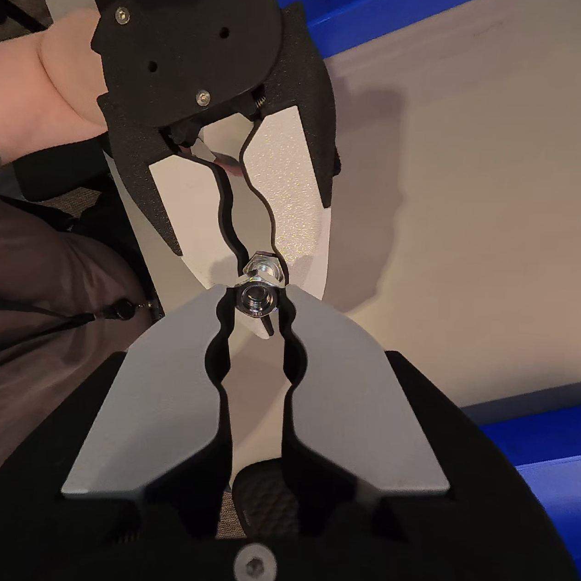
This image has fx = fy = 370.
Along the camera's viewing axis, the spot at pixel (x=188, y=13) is 139 millimeters out.
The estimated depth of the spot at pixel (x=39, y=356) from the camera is 393 millimeters.
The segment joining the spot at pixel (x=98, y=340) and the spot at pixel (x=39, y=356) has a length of 81 millimeters.
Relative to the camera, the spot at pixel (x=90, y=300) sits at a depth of 474 millimeters.
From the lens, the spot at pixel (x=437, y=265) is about 424 millimeters away.
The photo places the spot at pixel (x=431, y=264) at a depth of 424 millimeters.
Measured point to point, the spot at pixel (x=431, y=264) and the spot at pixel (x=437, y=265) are 6 millimeters apart.
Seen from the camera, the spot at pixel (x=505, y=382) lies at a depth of 431 millimeters.
